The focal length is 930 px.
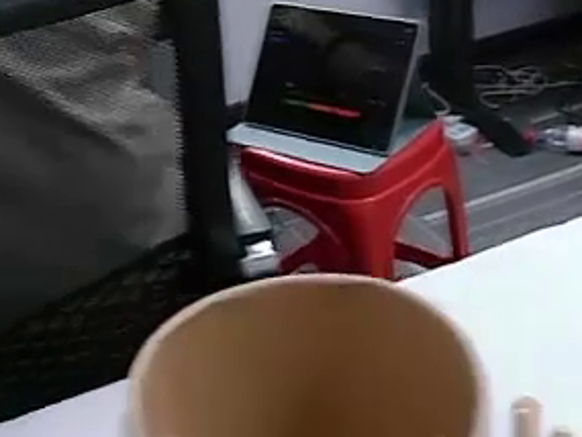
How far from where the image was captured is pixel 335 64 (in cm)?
121.9

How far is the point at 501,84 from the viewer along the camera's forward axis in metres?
2.242

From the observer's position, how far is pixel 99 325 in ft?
2.210

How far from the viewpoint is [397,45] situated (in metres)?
1.177

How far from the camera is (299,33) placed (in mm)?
1234

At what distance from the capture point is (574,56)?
2.335 m

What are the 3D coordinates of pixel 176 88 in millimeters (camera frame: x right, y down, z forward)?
(-72, -82, 598)

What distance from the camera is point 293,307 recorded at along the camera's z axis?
220 mm

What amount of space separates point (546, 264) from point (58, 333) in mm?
357

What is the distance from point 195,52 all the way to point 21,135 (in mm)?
117

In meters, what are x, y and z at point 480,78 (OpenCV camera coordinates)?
(0.455, -0.333, 2.268)

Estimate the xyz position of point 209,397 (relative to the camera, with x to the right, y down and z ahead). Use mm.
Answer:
(-20, 43, 220)

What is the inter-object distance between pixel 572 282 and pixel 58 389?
0.361 meters

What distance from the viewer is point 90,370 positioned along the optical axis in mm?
657

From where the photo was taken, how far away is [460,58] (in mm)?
2217

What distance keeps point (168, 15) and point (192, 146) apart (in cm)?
9.4

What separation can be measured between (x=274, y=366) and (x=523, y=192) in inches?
67.52
